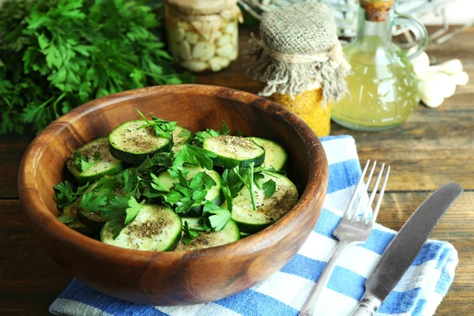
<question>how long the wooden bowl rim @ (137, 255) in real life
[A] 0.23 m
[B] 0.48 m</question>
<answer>[A]</answer>
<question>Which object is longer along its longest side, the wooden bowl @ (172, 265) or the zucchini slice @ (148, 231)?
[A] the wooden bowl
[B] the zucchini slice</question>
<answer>[A]</answer>
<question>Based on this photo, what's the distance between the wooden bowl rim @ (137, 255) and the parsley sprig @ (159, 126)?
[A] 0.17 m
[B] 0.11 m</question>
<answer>[A]</answer>
